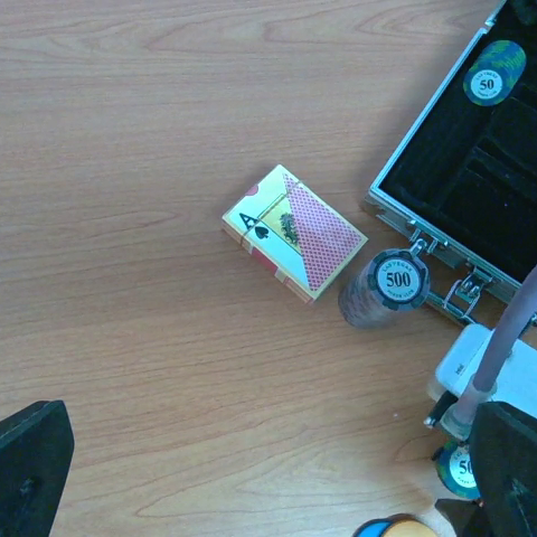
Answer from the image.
Operator: Up or down from the gripper's aim in the wrist cam: how far to the chip near (x=459, y=468)? A rough figure will do. Use a full sentence.
Robot: In tool coordinates, the vertical delta from the gripper's pointing axis to the chip near (x=459, y=468) is 163 mm down.
Operator: side-to-side offset of the chip near (x=459, y=468) from fingertips
A rough figure will do. Use a full sentence.
Robot: The left/right gap between the gripper fingers and the chip near (x=459, y=468) measures 123 mm right.
Operator: Check the distance from my fingertips to the silver case near (x=518, y=190). A rough figure will do. Reply in plain English.
Robot: Straight-line range from the fingertips to the silver case near (x=518, y=190): 353 mm.
Operator: How far forward is the chip near (x=459, y=468), measured from the fingertips along where the gripper points? A rough figure will do. Use a full sentence.
Robot: The approach depth from the fingertips to the chip near (x=459, y=468) is about 130 mm.
